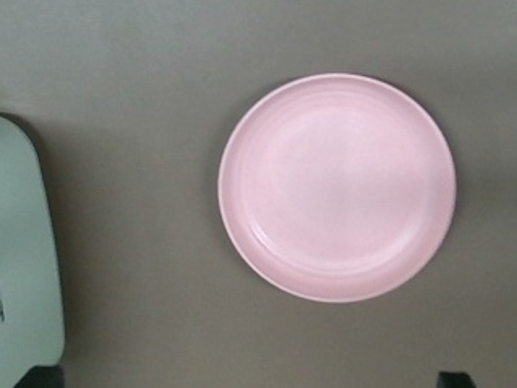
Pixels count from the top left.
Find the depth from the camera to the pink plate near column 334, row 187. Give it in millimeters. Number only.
554
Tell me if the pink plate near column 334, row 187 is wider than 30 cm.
no
